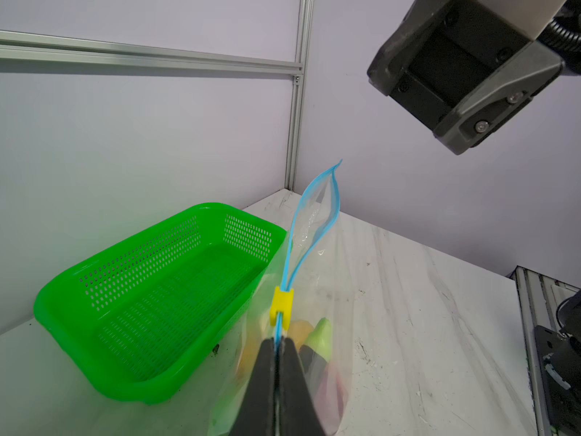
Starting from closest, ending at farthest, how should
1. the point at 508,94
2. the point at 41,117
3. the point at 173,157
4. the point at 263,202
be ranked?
1. the point at 508,94
2. the point at 41,117
3. the point at 173,157
4. the point at 263,202

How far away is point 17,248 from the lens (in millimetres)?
379

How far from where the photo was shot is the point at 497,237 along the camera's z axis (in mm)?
681

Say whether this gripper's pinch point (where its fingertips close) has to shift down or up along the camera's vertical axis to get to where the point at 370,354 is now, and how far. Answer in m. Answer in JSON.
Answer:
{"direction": "down", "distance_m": 0.166}

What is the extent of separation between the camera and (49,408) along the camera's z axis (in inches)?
12.15

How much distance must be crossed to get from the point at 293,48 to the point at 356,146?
34.4 cm

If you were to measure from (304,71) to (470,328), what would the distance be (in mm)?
779

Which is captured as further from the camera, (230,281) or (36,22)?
(230,281)

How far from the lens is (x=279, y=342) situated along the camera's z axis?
0.090 metres

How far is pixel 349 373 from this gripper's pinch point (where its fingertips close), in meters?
0.361

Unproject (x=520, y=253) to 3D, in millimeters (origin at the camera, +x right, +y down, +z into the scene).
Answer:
(591, 84, 667)

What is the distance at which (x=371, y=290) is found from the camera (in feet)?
1.799

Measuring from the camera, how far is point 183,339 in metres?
0.403

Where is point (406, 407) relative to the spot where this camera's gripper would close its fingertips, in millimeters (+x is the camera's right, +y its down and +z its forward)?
(171, 205, 271)

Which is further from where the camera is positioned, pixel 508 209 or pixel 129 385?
pixel 508 209

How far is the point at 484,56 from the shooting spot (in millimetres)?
166

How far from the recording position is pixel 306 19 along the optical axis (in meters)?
0.734

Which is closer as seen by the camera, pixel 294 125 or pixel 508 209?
pixel 508 209

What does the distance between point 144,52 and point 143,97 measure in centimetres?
7.5

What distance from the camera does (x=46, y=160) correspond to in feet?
1.224

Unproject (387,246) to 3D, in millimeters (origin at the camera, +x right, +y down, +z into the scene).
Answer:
(267, 72, 696)

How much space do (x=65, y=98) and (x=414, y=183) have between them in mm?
816

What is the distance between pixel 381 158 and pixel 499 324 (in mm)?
470

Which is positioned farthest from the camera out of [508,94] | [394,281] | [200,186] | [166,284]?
[200,186]

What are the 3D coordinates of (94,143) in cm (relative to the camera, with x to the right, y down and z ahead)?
(-34.9, -12.4, 41.7)

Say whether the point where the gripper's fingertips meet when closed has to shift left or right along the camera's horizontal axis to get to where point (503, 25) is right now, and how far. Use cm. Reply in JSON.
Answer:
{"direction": "right", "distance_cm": 13.5}

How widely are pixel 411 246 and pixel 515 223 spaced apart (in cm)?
24.5
